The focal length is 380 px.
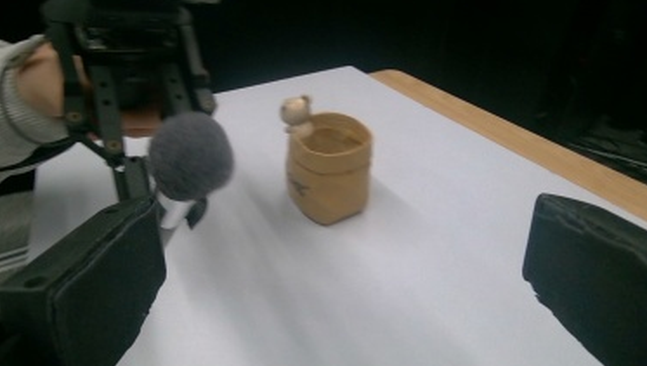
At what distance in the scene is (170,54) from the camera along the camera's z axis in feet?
0.71

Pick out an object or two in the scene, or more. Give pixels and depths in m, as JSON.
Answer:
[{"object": "small tan pouch", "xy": [328, 172], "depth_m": 0.314}]

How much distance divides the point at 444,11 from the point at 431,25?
11.5 centimetres

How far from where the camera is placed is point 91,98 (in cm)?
19.0

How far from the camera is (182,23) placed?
0.22 metres

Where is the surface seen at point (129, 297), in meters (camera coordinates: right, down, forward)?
(-0.039, 0.023, 0.073)

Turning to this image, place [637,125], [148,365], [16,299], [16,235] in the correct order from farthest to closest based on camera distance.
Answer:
[637,125] → [16,235] → [148,365] → [16,299]

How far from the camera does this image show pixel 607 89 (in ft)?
5.09

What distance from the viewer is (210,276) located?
29.7cm

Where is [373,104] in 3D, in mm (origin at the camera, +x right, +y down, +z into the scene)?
(74, -115, 561)

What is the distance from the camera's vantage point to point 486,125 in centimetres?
54.3

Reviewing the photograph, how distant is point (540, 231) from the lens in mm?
82

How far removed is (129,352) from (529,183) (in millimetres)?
398

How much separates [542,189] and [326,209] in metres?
0.23

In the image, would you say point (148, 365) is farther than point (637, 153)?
No

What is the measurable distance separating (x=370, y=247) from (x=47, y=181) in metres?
0.35

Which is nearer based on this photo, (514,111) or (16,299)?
(16,299)

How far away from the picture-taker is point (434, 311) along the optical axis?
276 millimetres
